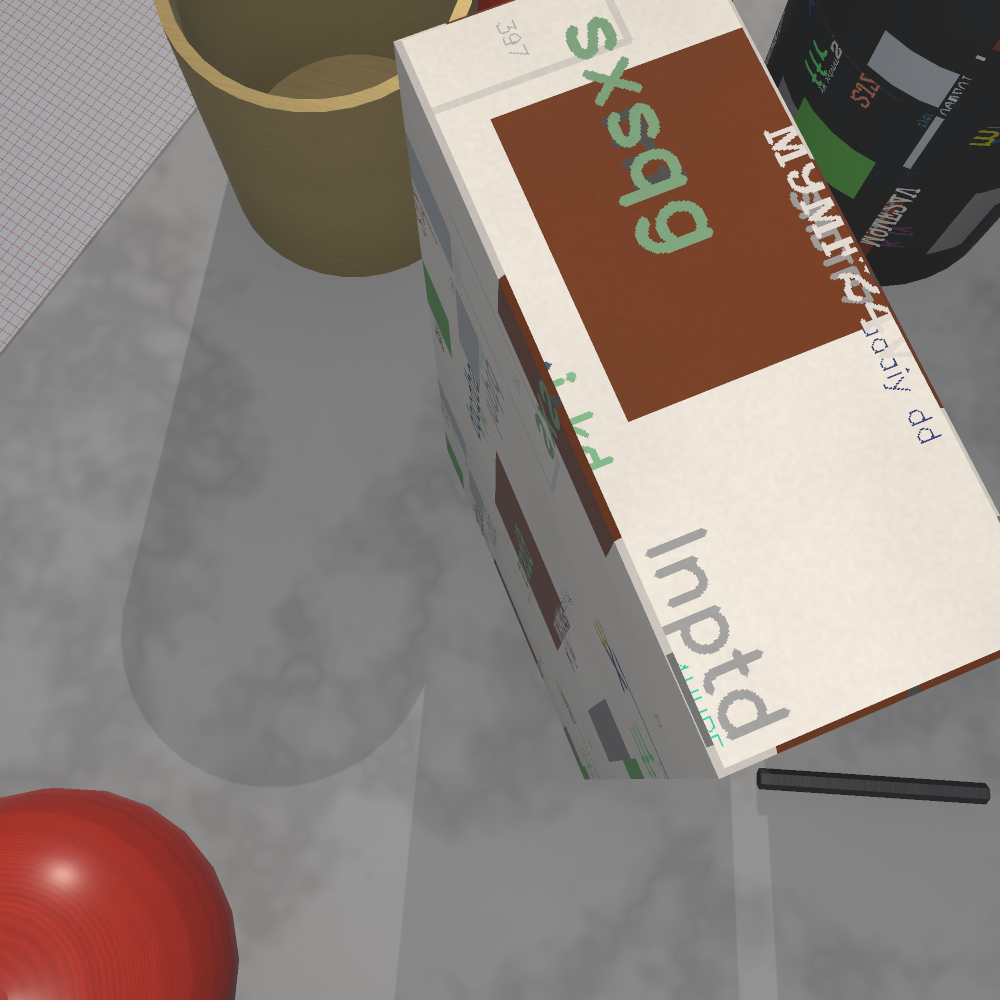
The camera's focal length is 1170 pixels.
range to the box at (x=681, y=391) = 12.7 cm.
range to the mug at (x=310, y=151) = 25.6 cm.
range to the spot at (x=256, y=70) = 31.6 cm.
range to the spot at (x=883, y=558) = 12.3 cm.
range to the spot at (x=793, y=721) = 11.9 cm.
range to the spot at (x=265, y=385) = 31.3 cm.
